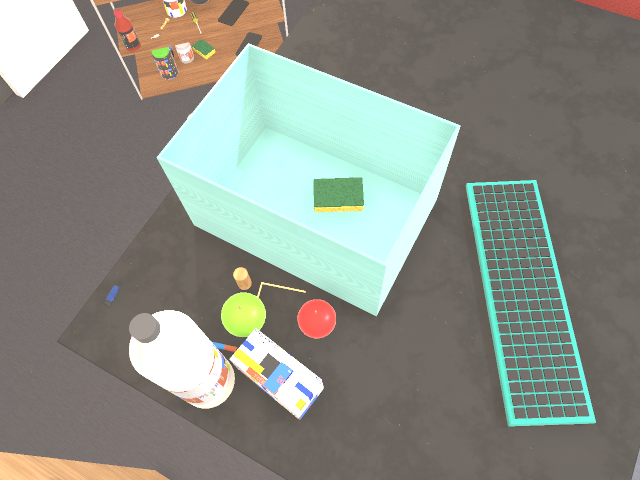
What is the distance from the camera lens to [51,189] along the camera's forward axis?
83.27 inches

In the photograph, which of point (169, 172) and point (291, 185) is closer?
point (169, 172)

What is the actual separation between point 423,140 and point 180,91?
1.734 metres

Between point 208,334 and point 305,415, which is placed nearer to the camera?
point 305,415

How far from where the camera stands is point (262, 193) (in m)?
1.001

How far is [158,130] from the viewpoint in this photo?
7.300ft

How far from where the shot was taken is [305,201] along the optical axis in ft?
3.248

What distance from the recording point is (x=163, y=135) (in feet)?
7.258

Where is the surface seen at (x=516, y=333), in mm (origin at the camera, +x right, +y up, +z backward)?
(322, -153, -853)

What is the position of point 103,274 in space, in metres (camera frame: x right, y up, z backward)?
(-0.806, -0.129, -1.941)

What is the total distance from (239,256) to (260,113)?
0.289m

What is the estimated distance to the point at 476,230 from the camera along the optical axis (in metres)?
0.938

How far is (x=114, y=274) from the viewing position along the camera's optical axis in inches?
37.10

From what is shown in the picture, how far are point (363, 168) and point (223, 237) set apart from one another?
301 mm

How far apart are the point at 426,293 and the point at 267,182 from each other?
0.368m

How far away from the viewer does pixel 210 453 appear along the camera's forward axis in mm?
1655

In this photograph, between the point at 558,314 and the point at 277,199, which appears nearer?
the point at 558,314
